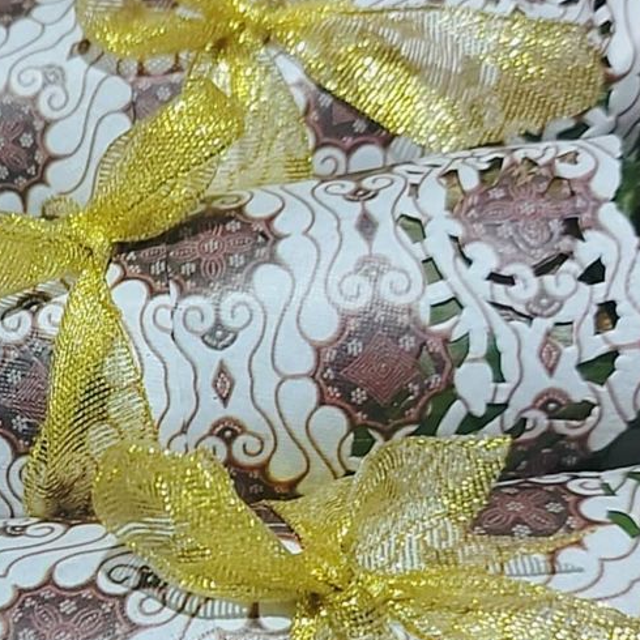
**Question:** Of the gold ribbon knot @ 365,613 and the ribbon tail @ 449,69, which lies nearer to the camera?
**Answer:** The gold ribbon knot

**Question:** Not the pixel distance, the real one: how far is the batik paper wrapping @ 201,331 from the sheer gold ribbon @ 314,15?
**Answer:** Approximately 49mm

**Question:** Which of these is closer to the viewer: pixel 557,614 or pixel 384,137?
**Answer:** Pixel 557,614

